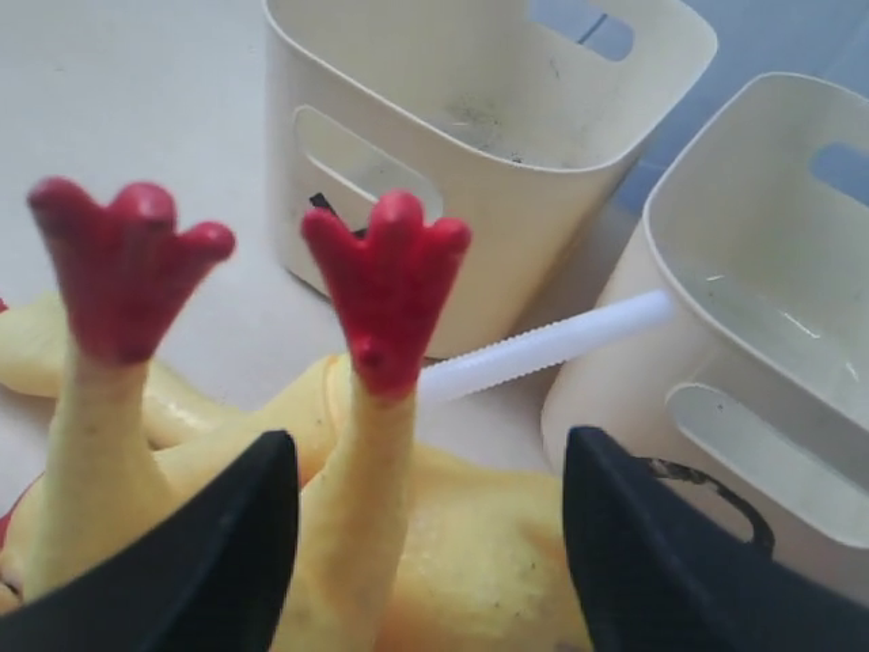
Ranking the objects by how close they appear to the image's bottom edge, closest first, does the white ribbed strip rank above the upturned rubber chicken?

no

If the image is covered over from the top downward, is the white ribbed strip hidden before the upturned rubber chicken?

yes

